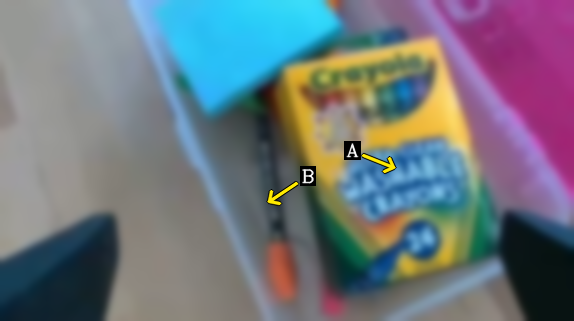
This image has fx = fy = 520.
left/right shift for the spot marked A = 4.1 cm to the right.
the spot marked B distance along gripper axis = 13.4 cm.
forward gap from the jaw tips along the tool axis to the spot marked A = 10.0 cm.
